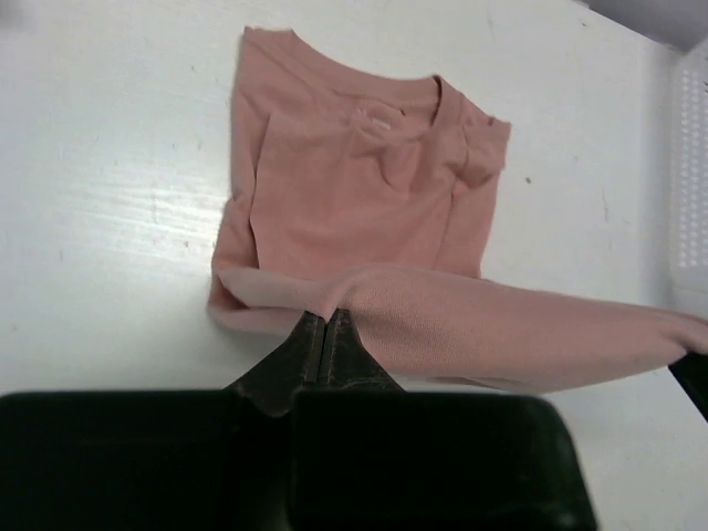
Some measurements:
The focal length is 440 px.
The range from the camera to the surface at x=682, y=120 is 0.50 metres.
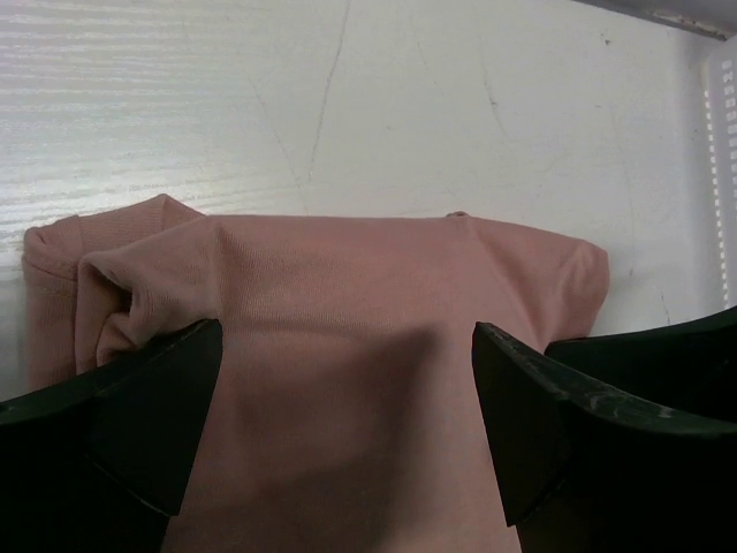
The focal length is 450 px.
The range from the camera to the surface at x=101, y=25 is 0.14 metres.
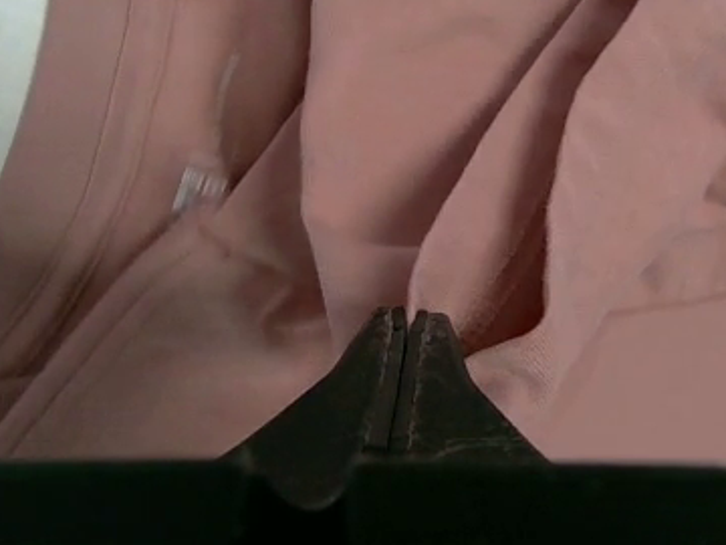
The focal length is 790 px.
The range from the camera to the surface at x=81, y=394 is 0.22 metres.
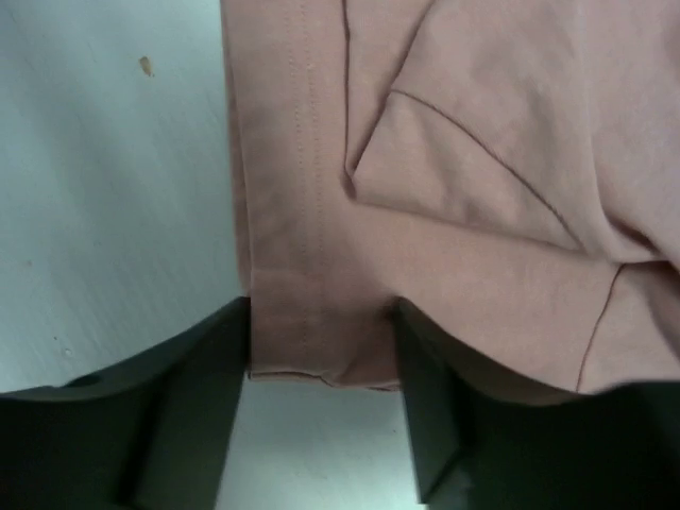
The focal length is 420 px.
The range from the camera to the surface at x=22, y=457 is 0.05 metres.
